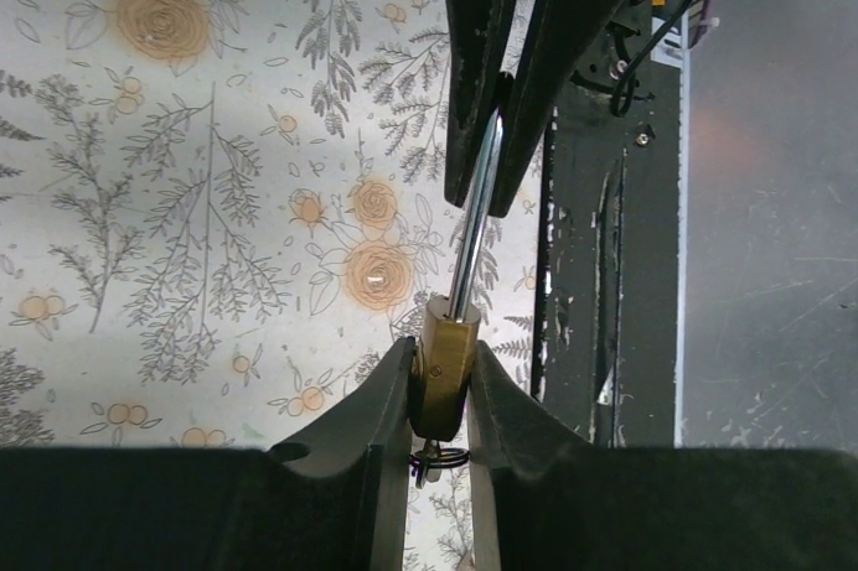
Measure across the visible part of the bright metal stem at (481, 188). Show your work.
Real size ≈ 4.4 cm
Edge pixels: (455, 319), (497, 109)
Size in pixels = √((497 − 455)² + (319 − 109)²) = 214 px
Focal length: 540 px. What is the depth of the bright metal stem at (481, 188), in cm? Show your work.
Depth = focal length × real size / size in pixels = 540 × 4.4 / 214 = 11.1 cm
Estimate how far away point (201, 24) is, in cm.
27.7
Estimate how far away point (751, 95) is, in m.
0.46
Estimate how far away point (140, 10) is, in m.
0.27
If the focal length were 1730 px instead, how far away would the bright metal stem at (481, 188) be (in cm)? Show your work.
Depth = focal length × real size / size in pixels = 1730 × 4.4 / 214 = 35.6 cm
